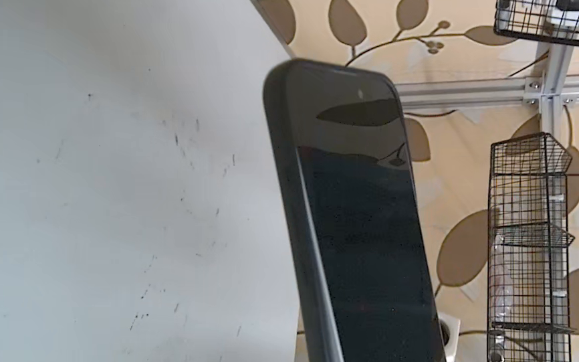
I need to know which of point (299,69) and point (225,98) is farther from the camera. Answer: point (225,98)
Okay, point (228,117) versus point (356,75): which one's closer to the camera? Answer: point (356,75)
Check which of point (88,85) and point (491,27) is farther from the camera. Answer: point (491,27)
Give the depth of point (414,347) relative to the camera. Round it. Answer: 17cm
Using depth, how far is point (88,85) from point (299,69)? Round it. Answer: 29cm
